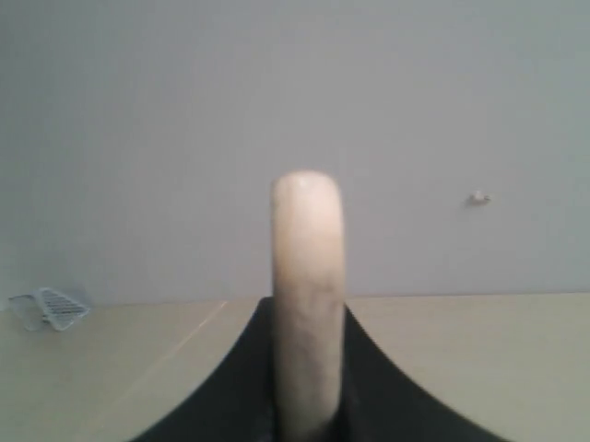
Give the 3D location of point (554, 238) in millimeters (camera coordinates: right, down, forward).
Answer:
(273, 37, 480)

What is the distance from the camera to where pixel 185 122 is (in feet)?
2.314

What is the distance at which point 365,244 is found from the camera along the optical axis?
0.623m

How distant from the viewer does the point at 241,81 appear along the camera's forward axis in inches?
24.01

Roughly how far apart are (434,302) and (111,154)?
0.624 m

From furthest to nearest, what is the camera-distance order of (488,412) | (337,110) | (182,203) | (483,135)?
(182,203) > (337,110) > (483,135) > (488,412)

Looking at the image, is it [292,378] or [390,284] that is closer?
[292,378]

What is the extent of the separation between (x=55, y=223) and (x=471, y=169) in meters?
1.003

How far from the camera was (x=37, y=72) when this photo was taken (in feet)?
2.846

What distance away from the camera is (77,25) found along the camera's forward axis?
0.735 metres

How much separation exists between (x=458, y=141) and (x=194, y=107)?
1.263 ft

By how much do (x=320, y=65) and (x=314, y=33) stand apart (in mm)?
36

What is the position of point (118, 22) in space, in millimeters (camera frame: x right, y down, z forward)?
(-261, -270, 683)

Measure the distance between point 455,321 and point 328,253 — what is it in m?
0.517

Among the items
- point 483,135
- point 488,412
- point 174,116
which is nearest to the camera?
point 488,412

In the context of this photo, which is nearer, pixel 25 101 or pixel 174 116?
pixel 174 116

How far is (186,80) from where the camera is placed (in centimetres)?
66.2

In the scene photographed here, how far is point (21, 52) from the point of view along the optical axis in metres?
0.864

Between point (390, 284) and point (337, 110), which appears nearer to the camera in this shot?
point (337, 110)

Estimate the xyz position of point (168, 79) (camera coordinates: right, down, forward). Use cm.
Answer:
(-18.7, -18.5, 68.1)

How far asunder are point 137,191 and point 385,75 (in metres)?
0.548

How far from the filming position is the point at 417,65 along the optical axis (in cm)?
47.4

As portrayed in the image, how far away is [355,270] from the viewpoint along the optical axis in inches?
25.86
